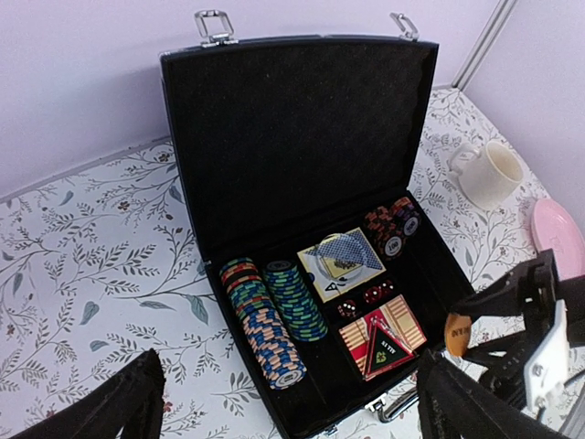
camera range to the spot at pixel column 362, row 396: 27.3 centimetres
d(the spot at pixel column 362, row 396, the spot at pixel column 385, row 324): 8.4 centimetres
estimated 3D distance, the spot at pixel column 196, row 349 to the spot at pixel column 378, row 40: 36.5 centimetres
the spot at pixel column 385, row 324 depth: 32.0 centimetres
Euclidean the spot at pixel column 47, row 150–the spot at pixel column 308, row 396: 45.3 centimetres
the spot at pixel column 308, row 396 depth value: 27.8 centimetres
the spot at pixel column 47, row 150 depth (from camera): 33.8 centimetres
